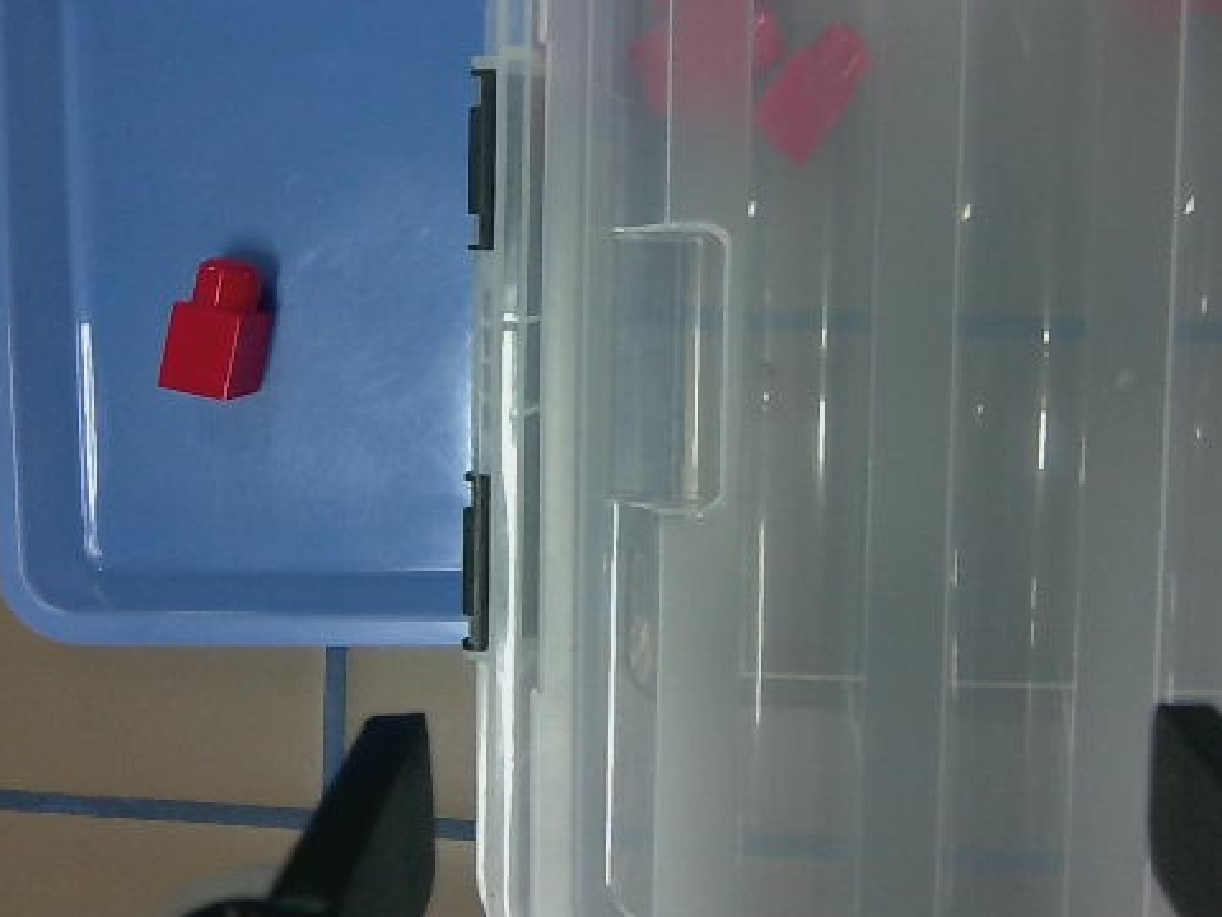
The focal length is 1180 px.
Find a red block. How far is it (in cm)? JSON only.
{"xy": [217, 332], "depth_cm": 49.1}
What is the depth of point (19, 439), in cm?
50.1
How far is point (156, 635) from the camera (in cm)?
50.4
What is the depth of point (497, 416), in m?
0.30
